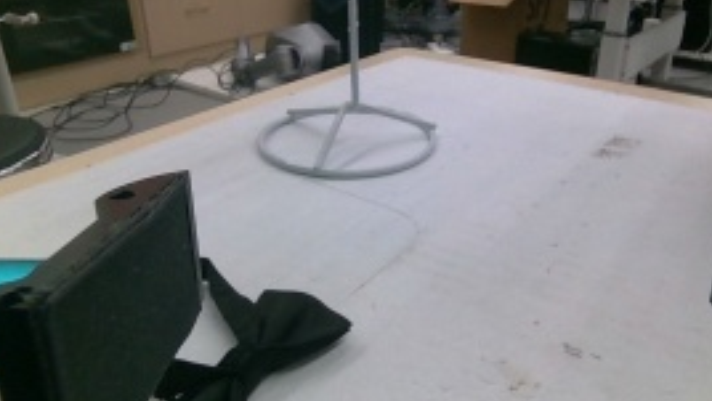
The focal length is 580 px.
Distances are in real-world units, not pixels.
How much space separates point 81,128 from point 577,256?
90.28 inches

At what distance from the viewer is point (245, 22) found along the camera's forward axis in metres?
3.137

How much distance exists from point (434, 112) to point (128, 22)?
258.1cm

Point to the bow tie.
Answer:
(237, 365)

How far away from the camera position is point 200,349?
250 millimetres

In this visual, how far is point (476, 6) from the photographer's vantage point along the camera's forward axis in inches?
86.58

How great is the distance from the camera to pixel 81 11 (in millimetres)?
2553

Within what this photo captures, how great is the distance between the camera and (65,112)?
95.51 inches

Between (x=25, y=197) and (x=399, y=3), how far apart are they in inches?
136.40

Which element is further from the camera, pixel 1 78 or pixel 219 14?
pixel 219 14

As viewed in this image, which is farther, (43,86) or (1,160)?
(43,86)

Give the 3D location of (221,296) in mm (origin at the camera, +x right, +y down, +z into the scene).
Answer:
(-60, 43, 268)

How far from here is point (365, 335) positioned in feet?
0.831

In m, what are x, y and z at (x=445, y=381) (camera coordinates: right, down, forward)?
(0.036, 0.071, 0.229)

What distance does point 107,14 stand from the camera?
2.638m

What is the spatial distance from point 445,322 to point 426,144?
0.206 metres

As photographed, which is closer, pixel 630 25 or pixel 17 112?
pixel 17 112

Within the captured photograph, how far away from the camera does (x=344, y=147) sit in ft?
1.444
